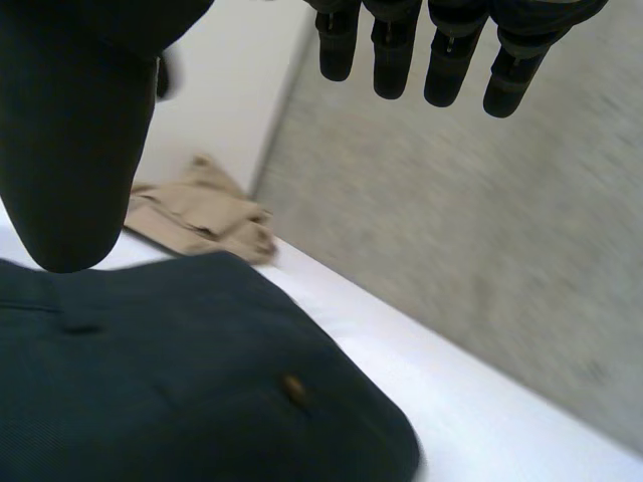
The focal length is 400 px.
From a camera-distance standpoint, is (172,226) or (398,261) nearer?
(172,226)

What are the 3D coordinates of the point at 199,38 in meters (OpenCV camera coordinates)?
(-0.230, -0.388, 0.765)

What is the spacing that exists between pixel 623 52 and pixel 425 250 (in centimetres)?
40.2

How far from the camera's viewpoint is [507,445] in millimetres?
405

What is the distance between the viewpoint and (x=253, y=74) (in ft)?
2.868

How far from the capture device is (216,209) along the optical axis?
0.645 m

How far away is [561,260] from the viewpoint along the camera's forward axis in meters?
0.579

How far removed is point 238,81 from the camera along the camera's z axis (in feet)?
2.811

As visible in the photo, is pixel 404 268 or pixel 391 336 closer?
pixel 391 336

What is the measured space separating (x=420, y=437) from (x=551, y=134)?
0.493 meters

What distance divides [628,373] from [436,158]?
1.395 ft

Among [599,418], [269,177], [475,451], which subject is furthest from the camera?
[269,177]

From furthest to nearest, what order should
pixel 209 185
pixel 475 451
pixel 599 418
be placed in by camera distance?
1. pixel 209 185
2. pixel 599 418
3. pixel 475 451

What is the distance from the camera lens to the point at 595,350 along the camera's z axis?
1.787 feet

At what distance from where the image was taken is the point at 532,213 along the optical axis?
1.993 feet

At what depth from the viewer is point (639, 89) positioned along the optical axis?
53.7 cm

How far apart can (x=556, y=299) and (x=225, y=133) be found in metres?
0.712

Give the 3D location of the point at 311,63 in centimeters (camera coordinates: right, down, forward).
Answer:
(-1.4, -40.5, 91.9)

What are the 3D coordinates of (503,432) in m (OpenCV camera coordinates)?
(0.204, 0.214, 0.431)

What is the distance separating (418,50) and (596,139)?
35.3cm

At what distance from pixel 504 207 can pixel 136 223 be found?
1.866 ft

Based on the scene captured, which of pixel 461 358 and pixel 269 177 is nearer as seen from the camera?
pixel 461 358

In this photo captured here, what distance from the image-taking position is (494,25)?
0.666 meters
